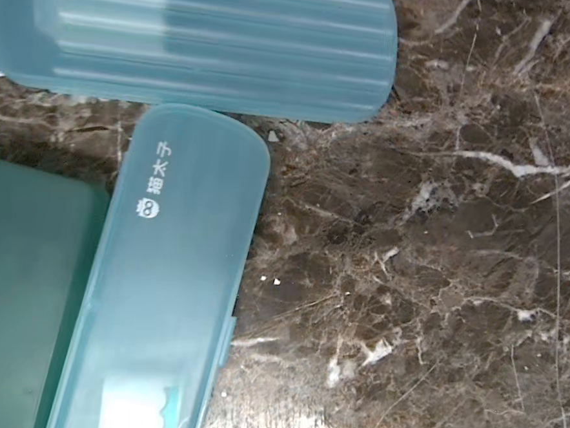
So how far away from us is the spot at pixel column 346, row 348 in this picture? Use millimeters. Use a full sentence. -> The distance from the camera to the spot at pixel column 346, row 348 is 253 millimeters.
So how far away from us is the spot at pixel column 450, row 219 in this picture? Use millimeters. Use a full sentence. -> The distance from the camera to the spot at pixel column 450, row 219 is 259 millimeters.
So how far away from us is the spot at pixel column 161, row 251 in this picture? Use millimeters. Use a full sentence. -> The distance from the camera to the spot at pixel column 161, row 251 is 235 millimeters.
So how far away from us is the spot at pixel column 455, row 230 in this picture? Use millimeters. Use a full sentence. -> The distance from the camera to the spot at pixel column 455, row 230 is 259 millimeters.
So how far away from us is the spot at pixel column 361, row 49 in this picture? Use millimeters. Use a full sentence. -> The distance from the camera to the spot at pixel column 361, row 49 is 228 millimeters.
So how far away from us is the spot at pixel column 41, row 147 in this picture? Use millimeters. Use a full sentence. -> The distance from the camera to the spot at pixel column 41, row 147 is 251 millimeters.
